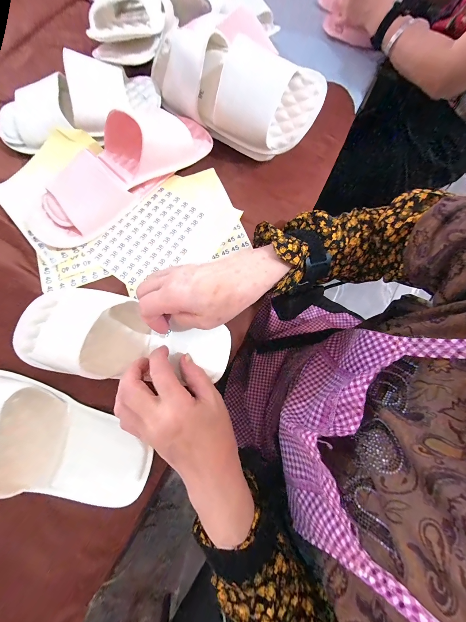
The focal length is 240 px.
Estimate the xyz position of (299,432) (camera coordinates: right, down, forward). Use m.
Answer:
(0.062, 0.112, 0.219)

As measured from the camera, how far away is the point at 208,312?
0.705 feet

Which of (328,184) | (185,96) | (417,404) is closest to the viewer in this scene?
(417,404)

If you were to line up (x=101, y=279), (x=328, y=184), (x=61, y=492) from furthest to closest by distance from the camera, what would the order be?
(x=328, y=184)
(x=101, y=279)
(x=61, y=492)

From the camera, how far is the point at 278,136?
0.31 meters

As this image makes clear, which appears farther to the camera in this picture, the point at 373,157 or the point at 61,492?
the point at 373,157

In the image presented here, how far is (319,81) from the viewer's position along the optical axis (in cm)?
27.1

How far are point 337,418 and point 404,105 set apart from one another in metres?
0.76

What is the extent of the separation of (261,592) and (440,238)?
0.34m

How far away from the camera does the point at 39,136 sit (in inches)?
12.95

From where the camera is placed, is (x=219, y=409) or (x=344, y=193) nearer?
(x=219, y=409)

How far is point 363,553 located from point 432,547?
5.1cm

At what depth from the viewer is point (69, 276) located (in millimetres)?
304

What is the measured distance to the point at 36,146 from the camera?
337mm

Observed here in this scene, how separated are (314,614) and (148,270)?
0.38 metres

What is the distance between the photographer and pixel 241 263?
0.23m

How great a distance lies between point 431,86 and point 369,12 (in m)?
0.23

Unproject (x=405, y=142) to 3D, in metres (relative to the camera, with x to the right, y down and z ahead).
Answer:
(0.476, -0.464, 0.636)

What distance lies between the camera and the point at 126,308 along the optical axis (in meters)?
0.28

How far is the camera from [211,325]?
0.23 m

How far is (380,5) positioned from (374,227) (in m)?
0.66

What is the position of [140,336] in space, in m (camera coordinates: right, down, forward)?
(-0.106, 0.030, 0.273)

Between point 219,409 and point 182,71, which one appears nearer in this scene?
point 219,409
